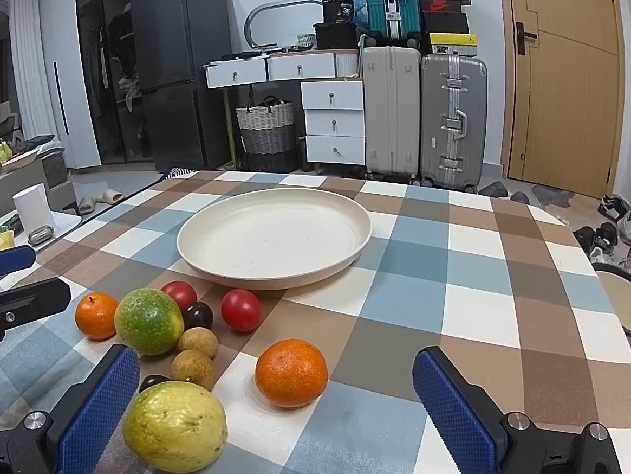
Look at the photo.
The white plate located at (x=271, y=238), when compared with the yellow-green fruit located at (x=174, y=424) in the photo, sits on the right.
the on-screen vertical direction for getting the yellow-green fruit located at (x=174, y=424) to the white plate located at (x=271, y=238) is up
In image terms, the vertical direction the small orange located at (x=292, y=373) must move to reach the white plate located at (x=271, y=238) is up.
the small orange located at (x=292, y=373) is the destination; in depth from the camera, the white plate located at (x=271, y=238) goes closer
